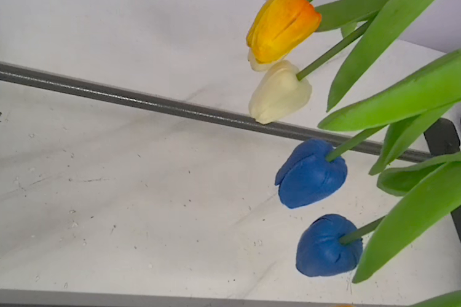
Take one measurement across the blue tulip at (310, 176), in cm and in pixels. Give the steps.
Real size ≈ 3.5 cm
Opposite edges: (296, 147), (322, 199)
Size in pixels = √((322 - 296)² + (199 - 147)²) = 58 px
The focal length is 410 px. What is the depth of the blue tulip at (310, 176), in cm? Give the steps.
Depth = focal length · real size / size in pixels = 410 · 3.5 / 58 = 24.7 cm
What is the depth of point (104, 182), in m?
0.36
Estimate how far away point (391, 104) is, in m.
0.20
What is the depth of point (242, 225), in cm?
39.3
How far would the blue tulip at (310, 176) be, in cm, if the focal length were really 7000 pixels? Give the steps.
Depth = focal length · real size / size in pixels = 7000 · 3.5 / 58 = 422.4 cm
